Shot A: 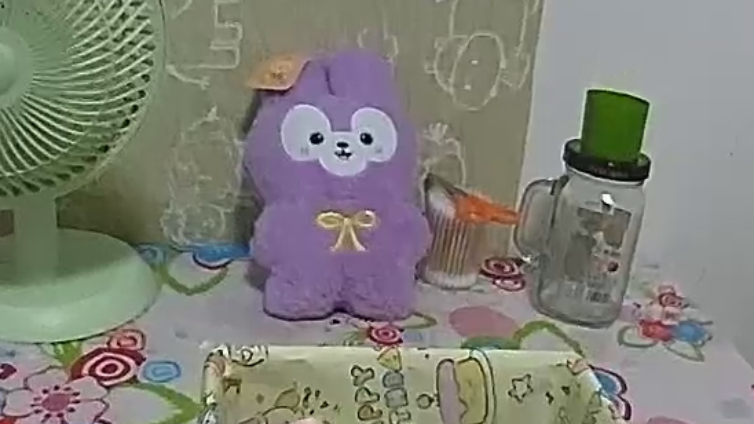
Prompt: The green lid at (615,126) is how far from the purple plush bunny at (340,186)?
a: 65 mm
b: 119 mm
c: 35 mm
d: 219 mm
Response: d

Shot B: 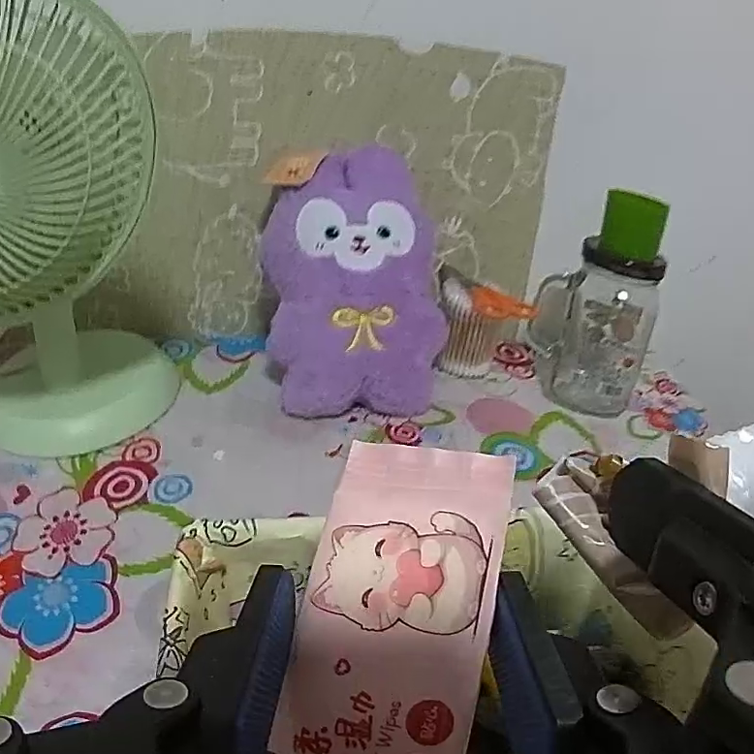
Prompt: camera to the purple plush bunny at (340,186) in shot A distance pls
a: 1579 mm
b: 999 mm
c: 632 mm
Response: c

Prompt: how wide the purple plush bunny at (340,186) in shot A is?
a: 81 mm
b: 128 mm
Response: b

